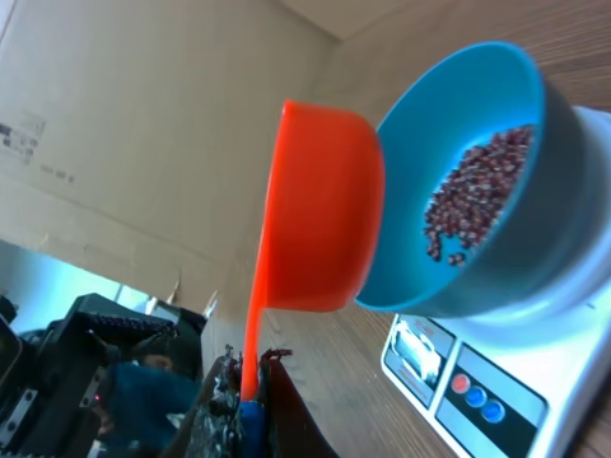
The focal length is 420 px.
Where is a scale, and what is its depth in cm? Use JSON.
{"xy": [499, 373], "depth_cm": 23.8}
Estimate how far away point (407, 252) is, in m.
0.311
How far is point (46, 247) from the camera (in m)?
1.012
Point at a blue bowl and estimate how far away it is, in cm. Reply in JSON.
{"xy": [483, 94], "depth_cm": 26.8}
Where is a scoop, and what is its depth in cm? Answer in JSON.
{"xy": [327, 173], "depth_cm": 9.7}
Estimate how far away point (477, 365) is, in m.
0.253
